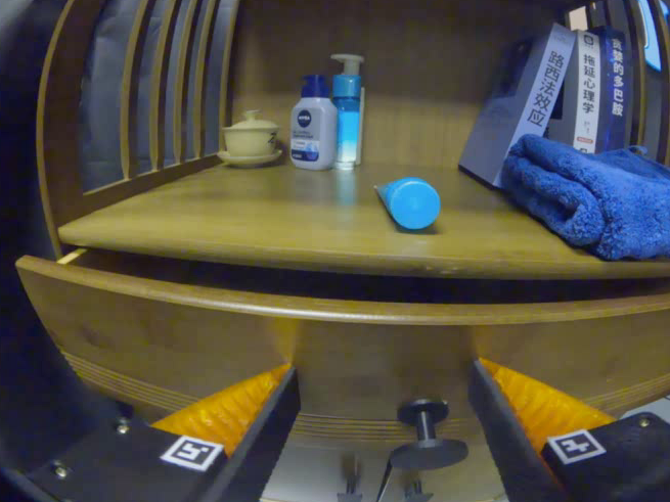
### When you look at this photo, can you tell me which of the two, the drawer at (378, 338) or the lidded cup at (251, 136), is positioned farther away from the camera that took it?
The lidded cup.

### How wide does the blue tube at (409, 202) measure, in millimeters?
Around 34 millimeters.

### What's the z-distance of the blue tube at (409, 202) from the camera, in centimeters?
Around 20.5 centimeters.

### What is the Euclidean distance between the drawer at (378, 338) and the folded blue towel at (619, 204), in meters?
Around 0.163 meters.

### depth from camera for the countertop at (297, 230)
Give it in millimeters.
Around 200 millimeters.

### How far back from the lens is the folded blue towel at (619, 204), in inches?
Around 6.5 inches.

